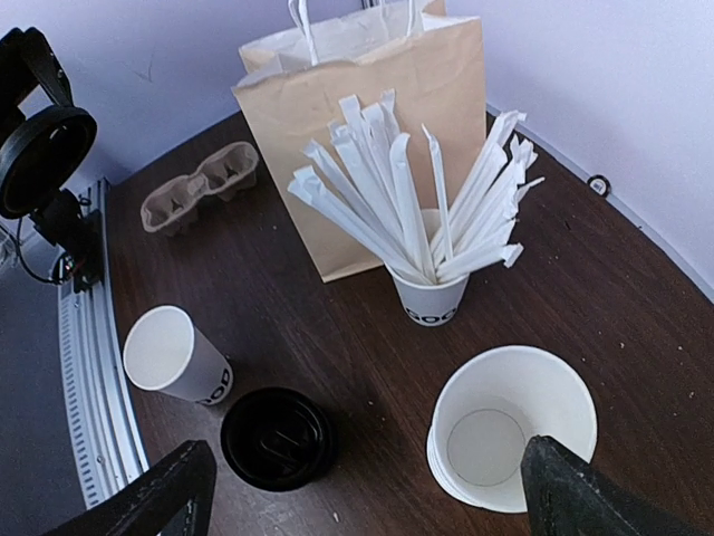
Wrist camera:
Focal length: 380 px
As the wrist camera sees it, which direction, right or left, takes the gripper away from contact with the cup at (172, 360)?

right

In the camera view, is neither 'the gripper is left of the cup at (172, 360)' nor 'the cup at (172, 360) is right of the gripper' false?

no

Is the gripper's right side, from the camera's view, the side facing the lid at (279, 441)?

no

